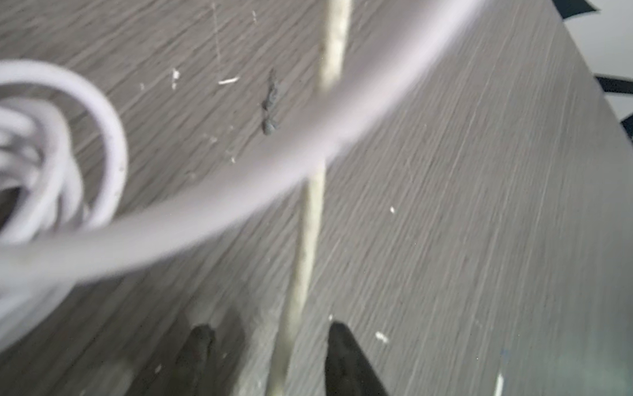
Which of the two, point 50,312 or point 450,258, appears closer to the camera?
point 50,312

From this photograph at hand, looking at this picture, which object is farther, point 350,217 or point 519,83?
point 519,83

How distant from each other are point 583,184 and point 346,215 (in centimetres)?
22.3

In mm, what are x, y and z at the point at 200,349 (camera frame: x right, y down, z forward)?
(-25, 30, 86)

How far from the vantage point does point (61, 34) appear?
84 millimetres

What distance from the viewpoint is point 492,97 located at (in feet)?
0.75

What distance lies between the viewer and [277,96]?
128 millimetres

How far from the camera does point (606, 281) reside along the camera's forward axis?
28.3cm

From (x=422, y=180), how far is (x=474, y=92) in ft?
0.24

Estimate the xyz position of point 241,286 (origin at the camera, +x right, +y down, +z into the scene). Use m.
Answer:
(-0.022, 0.023, 0.112)

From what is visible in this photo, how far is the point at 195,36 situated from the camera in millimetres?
109

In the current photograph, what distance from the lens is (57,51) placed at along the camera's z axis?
0.08 meters

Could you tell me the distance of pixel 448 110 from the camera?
0.20 meters

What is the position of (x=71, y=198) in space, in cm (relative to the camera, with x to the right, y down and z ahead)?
(-5.1, 0.0, 7.6)

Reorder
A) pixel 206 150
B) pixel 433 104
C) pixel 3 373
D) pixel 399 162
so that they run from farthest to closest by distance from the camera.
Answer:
pixel 433 104
pixel 399 162
pixel 206 150
pixel 3 373

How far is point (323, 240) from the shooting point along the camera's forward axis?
0.13 m

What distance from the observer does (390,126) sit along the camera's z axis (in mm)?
165

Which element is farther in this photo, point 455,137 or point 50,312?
point 455,137

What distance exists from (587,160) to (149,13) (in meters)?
0.31

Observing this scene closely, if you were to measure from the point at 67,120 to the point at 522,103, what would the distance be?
0.25 metres

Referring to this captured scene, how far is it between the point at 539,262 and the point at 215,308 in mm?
188

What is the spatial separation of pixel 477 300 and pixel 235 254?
0.12m

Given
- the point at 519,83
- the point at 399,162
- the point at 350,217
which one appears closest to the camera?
the point at 350,217
